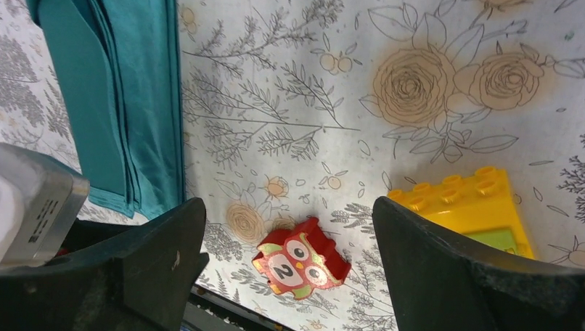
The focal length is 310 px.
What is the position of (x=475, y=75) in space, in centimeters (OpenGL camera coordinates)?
(8.7, 4.3, -14.9)

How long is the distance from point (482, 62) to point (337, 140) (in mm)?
85

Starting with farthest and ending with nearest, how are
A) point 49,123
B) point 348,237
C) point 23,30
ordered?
point 49,123
point 23,30
point 348,237

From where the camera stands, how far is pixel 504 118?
0.492ft

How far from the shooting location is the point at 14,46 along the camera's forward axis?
1.087 ft

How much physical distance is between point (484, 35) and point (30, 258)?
0.766 ft

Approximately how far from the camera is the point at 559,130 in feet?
0.47

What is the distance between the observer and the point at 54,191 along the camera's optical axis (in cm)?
14.0

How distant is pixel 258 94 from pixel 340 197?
8.8cm

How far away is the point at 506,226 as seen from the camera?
0.453 feet

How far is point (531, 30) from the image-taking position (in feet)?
0.44

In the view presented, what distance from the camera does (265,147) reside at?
0.23m

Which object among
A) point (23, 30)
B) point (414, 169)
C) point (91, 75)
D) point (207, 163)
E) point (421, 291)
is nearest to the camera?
point (421, 291)

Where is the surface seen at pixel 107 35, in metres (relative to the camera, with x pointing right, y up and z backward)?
(-0.150, 0.105, -0.249)

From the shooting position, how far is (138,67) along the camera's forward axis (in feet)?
0.81

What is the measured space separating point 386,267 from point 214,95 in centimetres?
16.6

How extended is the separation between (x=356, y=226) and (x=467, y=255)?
0.458 ft

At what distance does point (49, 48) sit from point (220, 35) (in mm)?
202

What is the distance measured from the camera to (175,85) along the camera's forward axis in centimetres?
23.8

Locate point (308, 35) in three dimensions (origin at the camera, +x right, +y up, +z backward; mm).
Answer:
(9, 74, -178)

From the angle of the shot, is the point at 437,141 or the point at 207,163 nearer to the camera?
the point at 437,141

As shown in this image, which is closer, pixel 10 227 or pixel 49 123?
pixel 10 227

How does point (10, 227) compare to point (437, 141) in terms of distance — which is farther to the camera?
point (437, 141)
